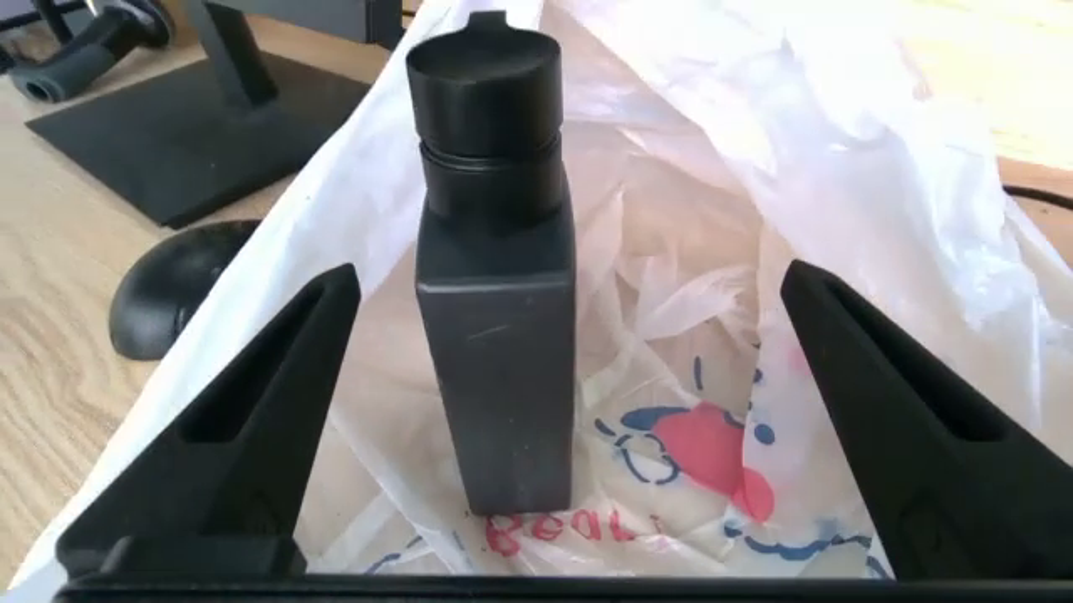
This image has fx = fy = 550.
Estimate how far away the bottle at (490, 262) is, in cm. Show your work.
True size: about 3.2 cm
Edge pixels: (417, 266), (574, 259)
Size in the image = sqrt((574 - 417)^2 + (266 - 259)^2) = 157 px
Depth = focal length * true size / size in the image = 550 * 3.2 / 157 = 11.2 cm
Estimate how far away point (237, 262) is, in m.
0.15
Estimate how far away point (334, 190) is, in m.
0.16
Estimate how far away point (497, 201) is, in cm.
10.8
